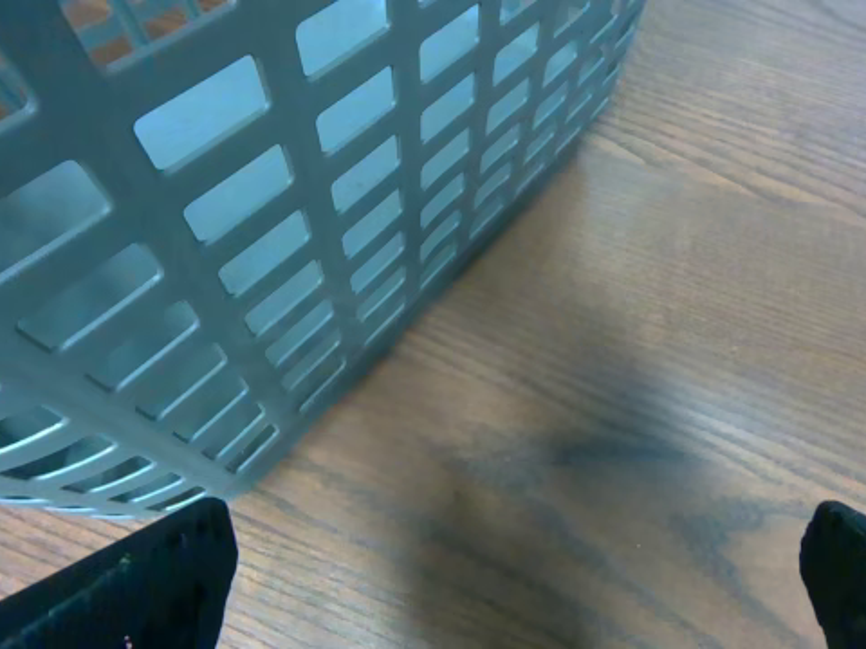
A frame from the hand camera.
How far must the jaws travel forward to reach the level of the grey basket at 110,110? 2.7 centimetres
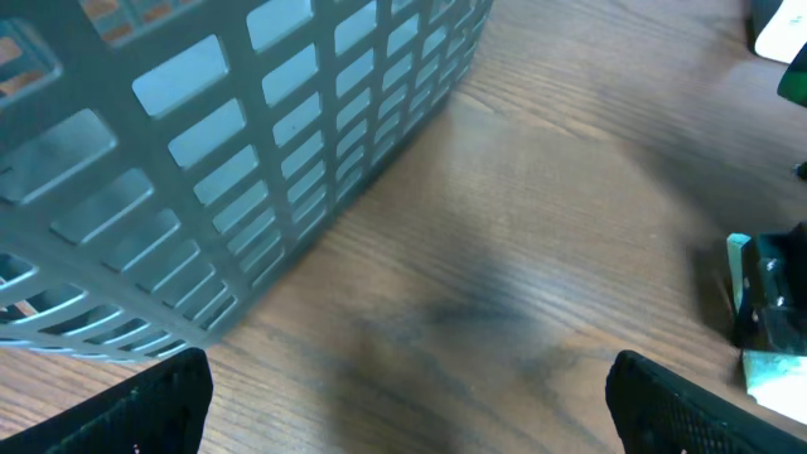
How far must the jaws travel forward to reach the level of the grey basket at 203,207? 6.4 centimetres
